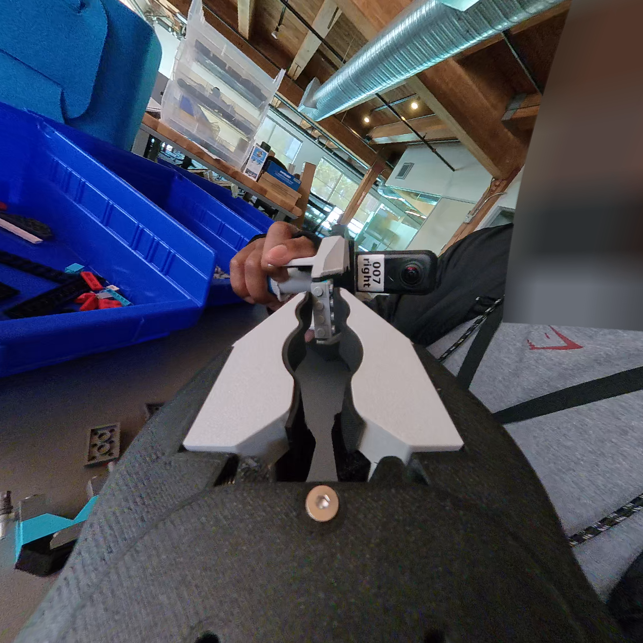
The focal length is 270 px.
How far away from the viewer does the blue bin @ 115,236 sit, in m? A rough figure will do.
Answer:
0.28 m.
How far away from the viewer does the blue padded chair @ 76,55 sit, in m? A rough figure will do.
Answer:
0.33 m.
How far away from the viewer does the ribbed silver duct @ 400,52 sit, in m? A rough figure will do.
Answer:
2.39 m.
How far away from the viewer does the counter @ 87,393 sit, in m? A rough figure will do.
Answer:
0.19 m.
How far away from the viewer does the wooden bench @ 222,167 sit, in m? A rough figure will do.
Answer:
1.36 m.
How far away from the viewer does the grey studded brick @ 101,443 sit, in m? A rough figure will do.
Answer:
0.16 m.
